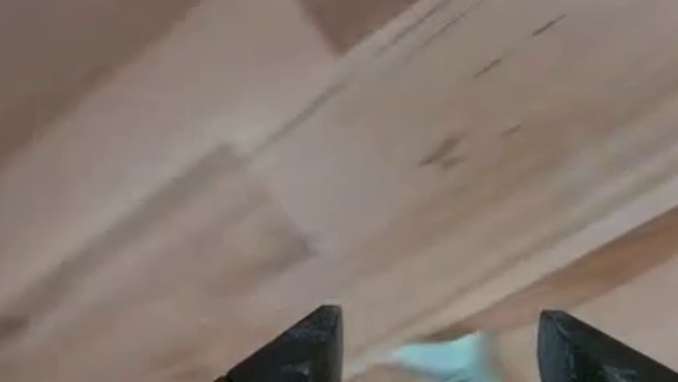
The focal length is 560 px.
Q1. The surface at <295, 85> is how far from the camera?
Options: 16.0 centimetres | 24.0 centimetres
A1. 16.0 centimetres

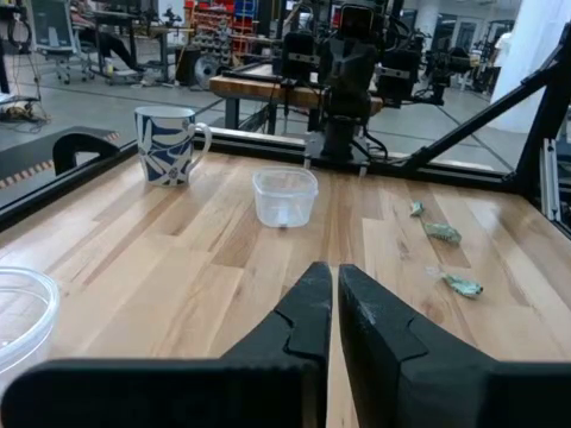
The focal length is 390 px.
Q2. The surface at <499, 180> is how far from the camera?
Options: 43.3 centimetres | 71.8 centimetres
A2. 71.8 centimetres

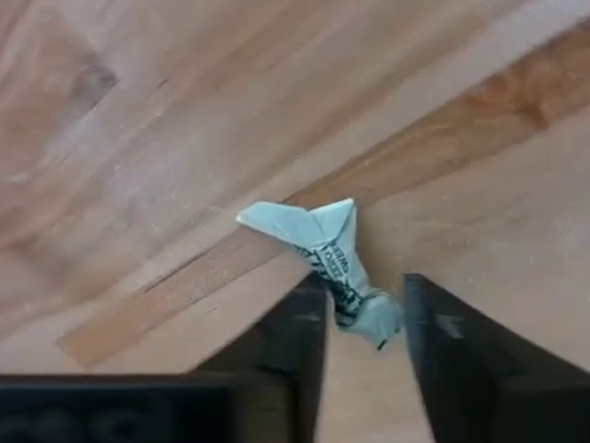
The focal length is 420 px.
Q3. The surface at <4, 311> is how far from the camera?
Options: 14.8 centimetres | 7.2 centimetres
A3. 14.8 centimetres

